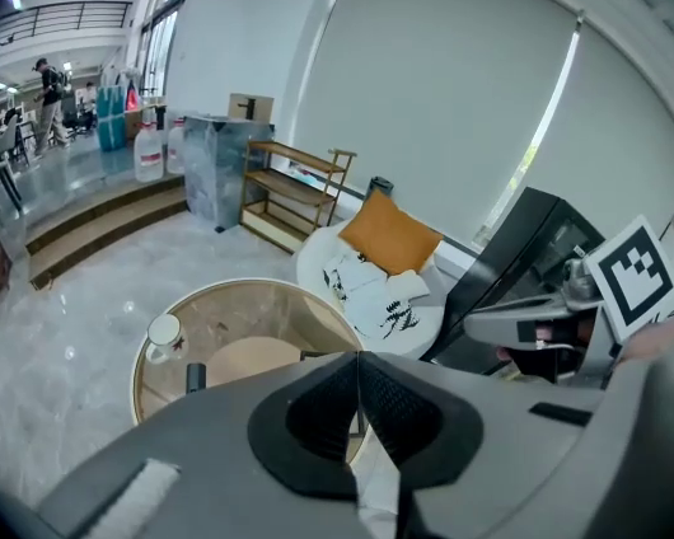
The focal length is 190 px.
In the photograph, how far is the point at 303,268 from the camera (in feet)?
3.246

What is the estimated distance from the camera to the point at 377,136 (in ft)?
3.936

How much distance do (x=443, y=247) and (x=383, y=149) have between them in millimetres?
874

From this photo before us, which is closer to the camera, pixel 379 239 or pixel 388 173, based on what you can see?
pixel 379 239

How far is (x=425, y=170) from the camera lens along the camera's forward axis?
3.866ft

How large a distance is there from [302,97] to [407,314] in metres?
1.818

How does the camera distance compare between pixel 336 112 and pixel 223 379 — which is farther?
pixel 336 112

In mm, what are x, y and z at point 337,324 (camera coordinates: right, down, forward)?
(1, 176, 602)

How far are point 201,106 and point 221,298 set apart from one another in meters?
2.393

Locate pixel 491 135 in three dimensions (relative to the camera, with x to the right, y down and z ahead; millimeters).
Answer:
(988, -866, 846)

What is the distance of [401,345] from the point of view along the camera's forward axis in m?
0.854

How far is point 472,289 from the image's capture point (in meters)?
0.833

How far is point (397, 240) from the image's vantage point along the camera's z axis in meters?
1.111

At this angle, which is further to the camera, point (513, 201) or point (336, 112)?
point (336, 112)

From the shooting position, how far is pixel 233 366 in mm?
617

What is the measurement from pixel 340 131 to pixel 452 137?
0.832 metres

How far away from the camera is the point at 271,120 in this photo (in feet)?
4.144

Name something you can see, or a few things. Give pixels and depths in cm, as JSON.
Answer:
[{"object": "table", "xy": [218, 303], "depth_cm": 57.0}]
